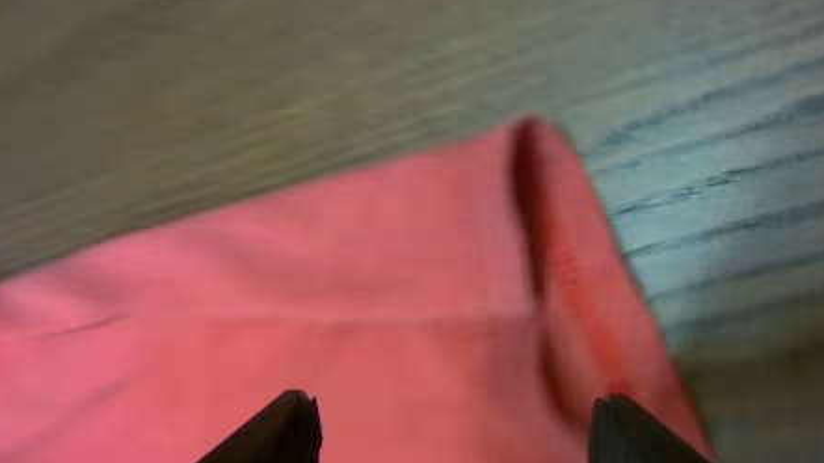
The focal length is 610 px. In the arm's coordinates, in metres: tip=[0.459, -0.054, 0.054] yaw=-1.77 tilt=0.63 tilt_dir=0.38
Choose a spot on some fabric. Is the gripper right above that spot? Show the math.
Fabric: pixel (410, 289)
Spot straight below the gripper: (546, 362)
Offset right in the picture ≈ -0.039 m
Offset up in the picture ≈ 0.017 m
Picture right, in the arm's axes = (cos(yaw), sin(yaw)) = (cos(-1.77), sin(-1.77)) = (-0.198, -0.980)
Picture up, in the arm's axes = (-sin(yaw), cos(yaw)) = (0.980, -0.198)
Move = offset right × picture right + offset up × picture up = -0.039 × (-0.198, -0.980) + 0.017 × (0.980, -0.198) = (0.024, 0.035) m
Target = tip + move = (0.459, -0.054) + (0.024, 0.035) = (0.483, -0.019) m
Length of the move = √(0.024² + 0.035²) = 0.042 m
Lined up (within 0.02 m)? 0.042 ≥ 0.02, so no
